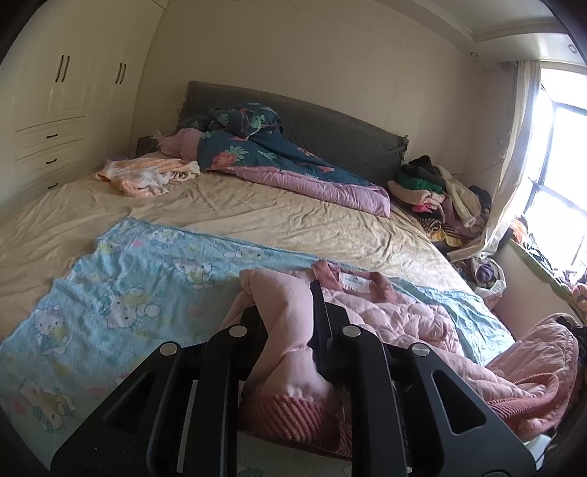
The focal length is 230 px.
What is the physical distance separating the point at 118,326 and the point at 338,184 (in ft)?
4.111

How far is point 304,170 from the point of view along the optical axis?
1301 mm

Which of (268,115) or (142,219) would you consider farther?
(268,115)

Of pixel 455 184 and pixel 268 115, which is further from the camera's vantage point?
pixel 455 184

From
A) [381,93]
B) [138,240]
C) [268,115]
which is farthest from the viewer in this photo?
[381,93]

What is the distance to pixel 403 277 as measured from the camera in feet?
2.348

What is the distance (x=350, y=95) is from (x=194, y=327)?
2.260 meters

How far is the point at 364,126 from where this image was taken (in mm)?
1904

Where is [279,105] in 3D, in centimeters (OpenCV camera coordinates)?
(-11.8, -112.3, 176.0)

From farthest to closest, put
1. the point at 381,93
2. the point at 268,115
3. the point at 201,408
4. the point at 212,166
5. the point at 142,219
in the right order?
the point at 381,93 → the point at 268,115 → the point at 212,166 → the point at 142,219 → the point at 201,408

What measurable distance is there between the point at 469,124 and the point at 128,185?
327.6 cm

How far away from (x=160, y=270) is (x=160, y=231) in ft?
0.553

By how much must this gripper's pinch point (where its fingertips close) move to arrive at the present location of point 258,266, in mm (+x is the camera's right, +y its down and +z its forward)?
(-84, 46, 413)

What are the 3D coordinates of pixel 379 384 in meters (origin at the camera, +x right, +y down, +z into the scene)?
(0.024, 0.042, 0.049)

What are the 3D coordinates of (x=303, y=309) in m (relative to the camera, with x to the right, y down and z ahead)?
(0.004, 0.030, 0.086)

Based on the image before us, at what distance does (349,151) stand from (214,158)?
4.025 feet

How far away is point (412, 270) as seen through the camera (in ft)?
2.582

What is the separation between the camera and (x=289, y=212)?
959 mm

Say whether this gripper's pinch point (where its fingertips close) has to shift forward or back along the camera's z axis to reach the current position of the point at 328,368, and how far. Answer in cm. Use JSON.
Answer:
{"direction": "back", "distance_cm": 6.7}

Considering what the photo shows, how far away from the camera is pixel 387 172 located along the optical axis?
1948mm

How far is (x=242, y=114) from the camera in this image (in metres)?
1.284

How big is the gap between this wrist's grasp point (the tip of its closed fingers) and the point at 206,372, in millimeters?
79

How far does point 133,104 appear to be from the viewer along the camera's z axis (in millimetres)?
1720

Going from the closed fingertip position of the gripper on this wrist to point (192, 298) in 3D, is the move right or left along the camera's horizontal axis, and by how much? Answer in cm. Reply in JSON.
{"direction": "left", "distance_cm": 19.6}

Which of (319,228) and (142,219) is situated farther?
(319,228)

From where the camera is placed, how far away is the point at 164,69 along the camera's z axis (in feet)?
5.267

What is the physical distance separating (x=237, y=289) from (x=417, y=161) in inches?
80.98
